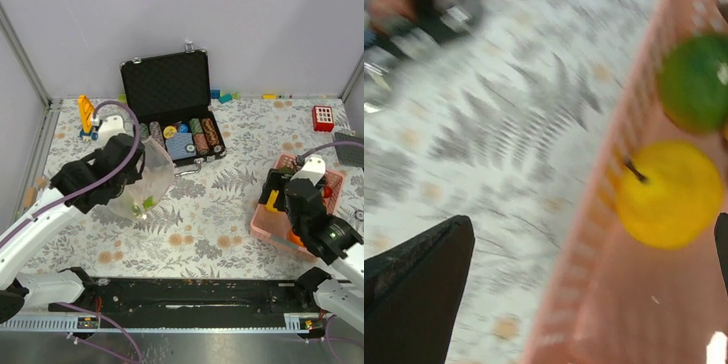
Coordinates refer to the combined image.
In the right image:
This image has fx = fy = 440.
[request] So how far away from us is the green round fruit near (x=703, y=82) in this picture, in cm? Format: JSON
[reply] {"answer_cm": 29.9}
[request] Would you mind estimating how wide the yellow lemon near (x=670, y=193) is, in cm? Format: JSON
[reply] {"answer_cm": 7.3}
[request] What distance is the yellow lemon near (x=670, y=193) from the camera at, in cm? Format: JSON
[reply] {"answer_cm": 25.9}
